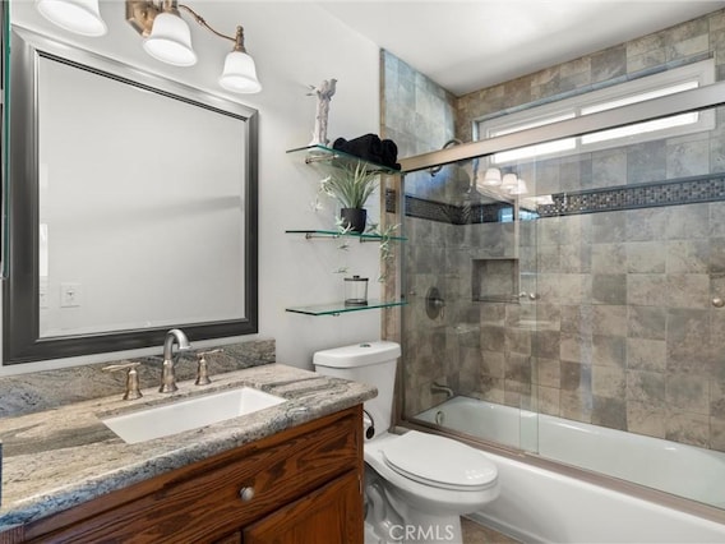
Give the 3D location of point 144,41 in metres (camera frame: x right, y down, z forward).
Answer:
(-0.69, -0.73, 1.33)

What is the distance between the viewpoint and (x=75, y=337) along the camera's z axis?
121 centimetres

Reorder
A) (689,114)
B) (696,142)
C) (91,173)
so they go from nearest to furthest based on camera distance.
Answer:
(91,173) → (689,114) → (696,142)

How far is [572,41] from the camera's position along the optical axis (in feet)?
7.12

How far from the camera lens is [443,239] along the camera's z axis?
8.18 feet

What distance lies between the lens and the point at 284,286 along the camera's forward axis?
177 cm

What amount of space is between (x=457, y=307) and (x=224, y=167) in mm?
1611

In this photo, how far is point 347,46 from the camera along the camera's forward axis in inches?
82.6

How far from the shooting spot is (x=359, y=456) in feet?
4.13

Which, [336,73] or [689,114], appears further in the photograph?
[336,73]

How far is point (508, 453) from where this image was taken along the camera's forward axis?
197 cm

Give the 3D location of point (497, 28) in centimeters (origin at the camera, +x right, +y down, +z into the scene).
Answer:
(69, -125, 207)

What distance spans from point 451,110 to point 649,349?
194 centimetres

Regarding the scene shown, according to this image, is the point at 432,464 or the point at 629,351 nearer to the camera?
the point at 432,464

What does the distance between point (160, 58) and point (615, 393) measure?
2651 mm

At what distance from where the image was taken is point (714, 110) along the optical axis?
154cm

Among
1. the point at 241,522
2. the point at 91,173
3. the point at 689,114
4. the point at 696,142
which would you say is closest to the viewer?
the point at 241,522

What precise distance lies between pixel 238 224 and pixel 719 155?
209cm

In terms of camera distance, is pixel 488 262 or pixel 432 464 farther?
pixel 488 262

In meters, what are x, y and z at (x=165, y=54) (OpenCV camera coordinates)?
(-0.62, -0.69, 1.31)

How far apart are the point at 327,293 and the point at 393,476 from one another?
2.77ft

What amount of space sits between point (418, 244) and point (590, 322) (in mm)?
1103

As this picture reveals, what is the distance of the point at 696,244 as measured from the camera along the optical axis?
1980 mm
